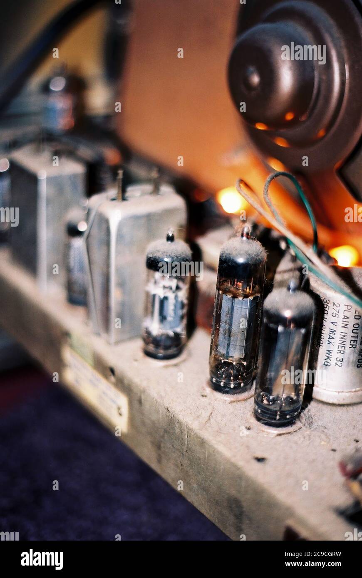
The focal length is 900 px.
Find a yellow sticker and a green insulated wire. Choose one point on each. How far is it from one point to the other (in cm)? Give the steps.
Yellow sticker: at (96, 390), depth ≈ 41.1 cm
Green insulated wire: at (301, 196), depth ≈ 36.8 cm
Gap in the image plane ≈ 12.1 cm
Depth gap = 41.1 - 36.8 = 4.3 cm
Straight-line distance = sqrt(gap in the image plane^2 + depth gap^2) = sqrt(12.1^2 + 4.3^2) = 12.8 cm
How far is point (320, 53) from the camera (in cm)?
37.1
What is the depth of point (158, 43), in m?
0.531
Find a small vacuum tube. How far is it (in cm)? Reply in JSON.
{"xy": [237, 314], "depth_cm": 36.4}
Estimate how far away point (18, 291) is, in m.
0.461
